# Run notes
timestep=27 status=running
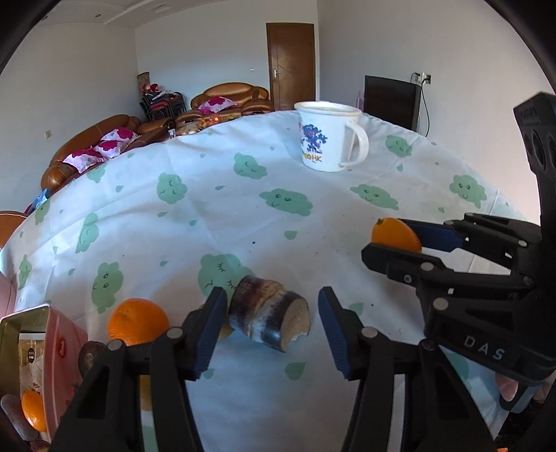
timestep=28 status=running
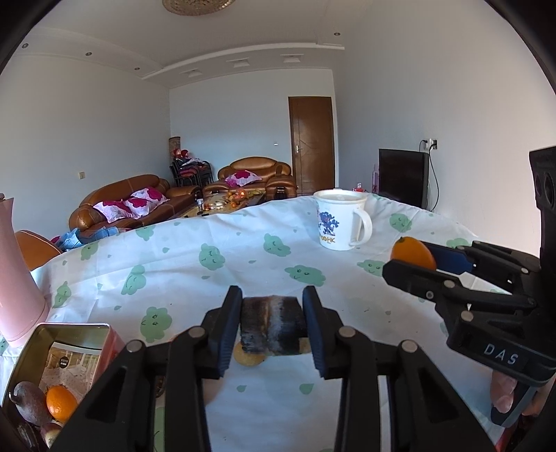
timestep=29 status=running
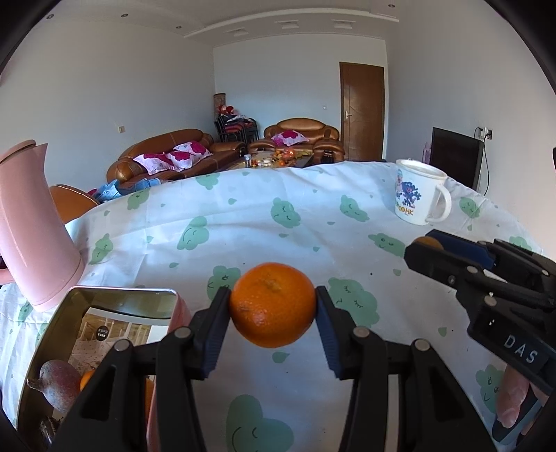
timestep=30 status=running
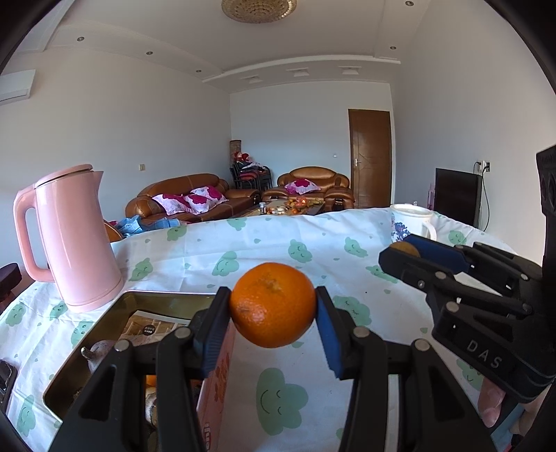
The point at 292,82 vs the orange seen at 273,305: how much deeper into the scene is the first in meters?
around 3.52 metres
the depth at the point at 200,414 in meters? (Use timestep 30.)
around 0.09 metres
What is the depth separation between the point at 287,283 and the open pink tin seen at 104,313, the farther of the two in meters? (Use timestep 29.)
around 0.06 metres
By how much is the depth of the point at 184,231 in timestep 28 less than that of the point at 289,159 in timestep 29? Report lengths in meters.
1.56 metres
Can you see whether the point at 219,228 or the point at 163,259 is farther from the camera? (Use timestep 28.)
the point at 219,228
